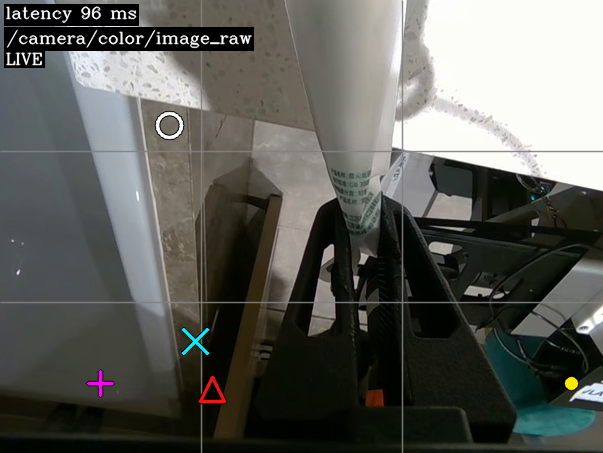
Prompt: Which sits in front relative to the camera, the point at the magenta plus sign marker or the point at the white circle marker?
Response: The point at the white circle marker.

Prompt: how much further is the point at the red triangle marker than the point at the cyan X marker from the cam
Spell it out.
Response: Sixteen centimetres.

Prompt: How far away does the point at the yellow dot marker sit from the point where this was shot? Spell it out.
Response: Fifty-one centimetres.

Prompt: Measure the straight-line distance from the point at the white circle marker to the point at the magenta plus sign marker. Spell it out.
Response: Seventy-seven centimetres.

